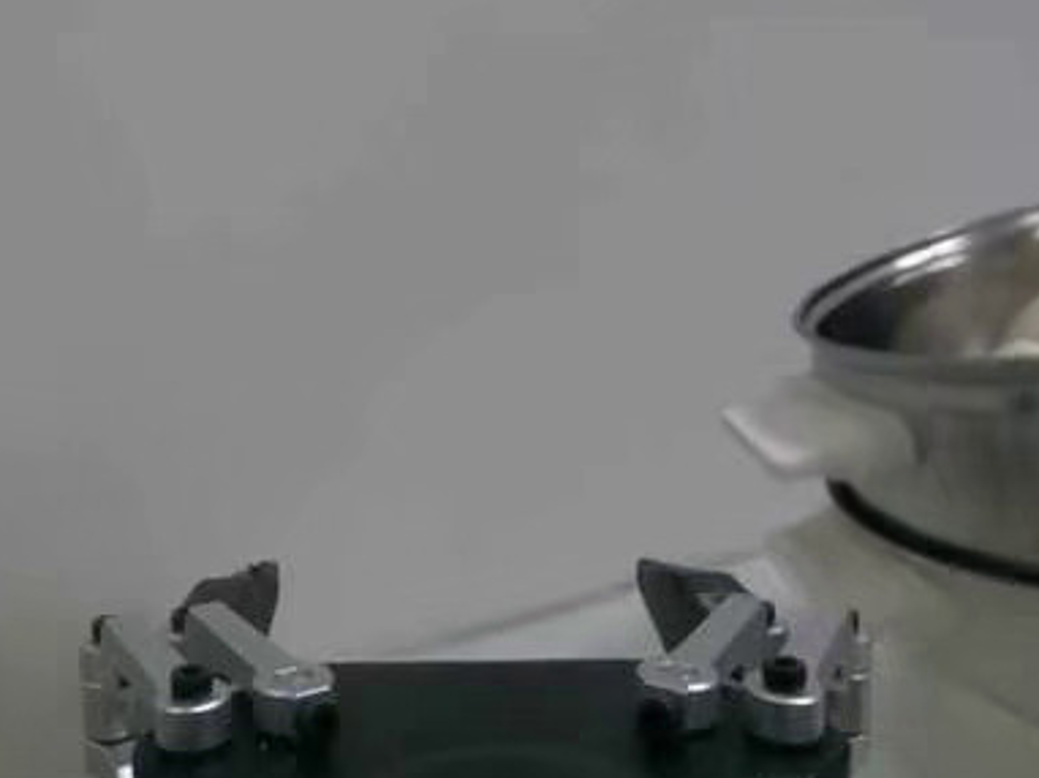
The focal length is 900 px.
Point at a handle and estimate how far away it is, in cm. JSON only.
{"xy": [814, 433], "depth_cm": 30.7}
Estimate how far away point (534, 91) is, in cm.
59.8
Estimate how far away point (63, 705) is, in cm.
68.2
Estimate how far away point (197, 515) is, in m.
0.65
